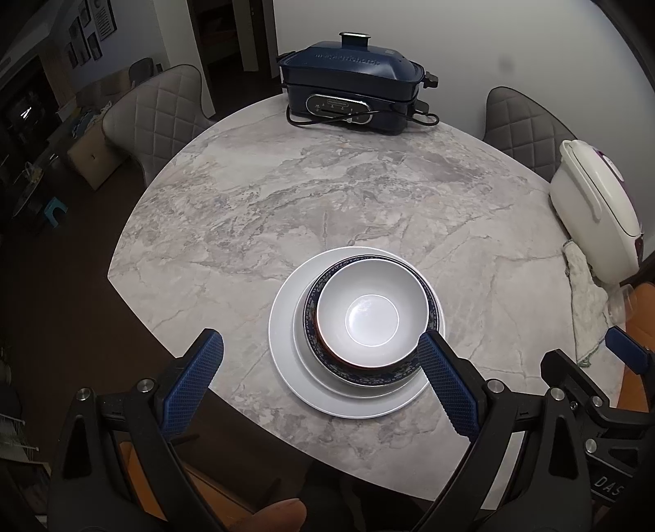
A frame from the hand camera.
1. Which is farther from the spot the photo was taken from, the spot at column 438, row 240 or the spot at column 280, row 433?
spot at column 438, row 240
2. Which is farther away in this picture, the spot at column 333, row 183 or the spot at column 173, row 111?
spot at column 173, row 111
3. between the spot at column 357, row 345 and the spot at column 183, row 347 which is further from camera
spot at column 183, row 347
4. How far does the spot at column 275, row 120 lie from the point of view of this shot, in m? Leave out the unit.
0.541
